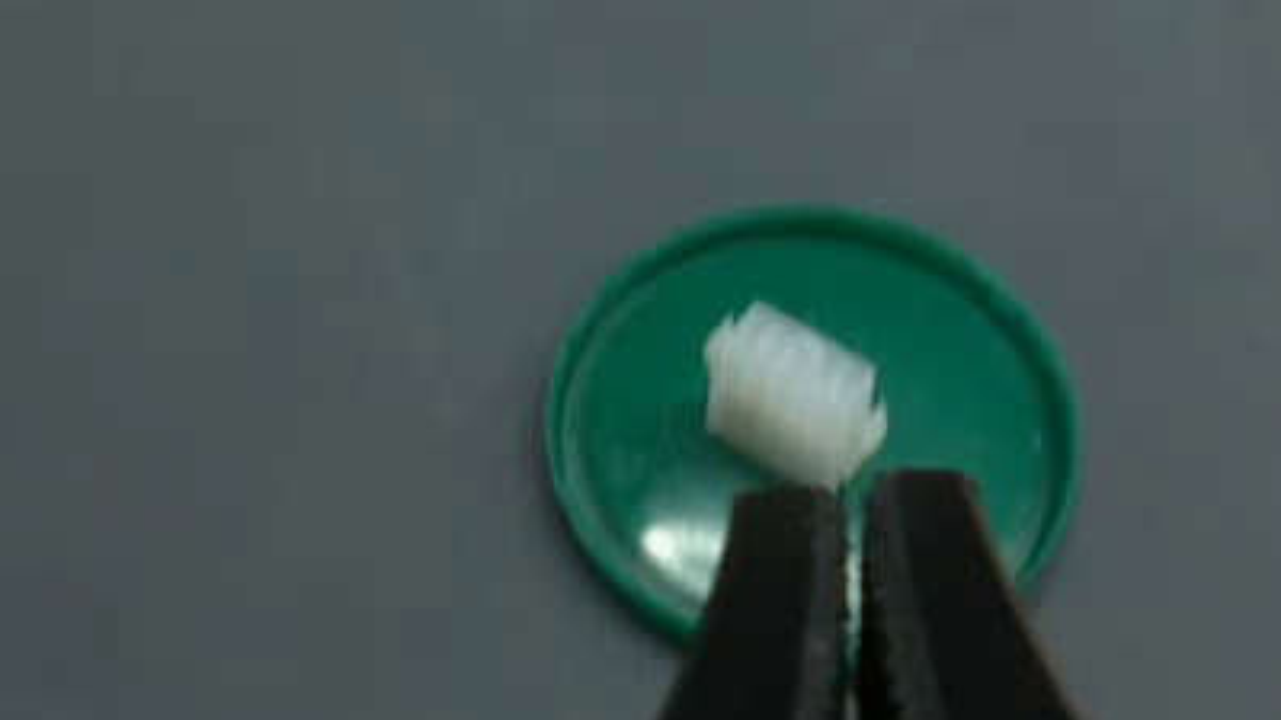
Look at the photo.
the white terminal at column 789, row 395 real-world length: 32 mm
breadth of the white terminal at column 789, row 395: 23 mm
measured depth of the white terminal at column 789, row 395: 307 mm
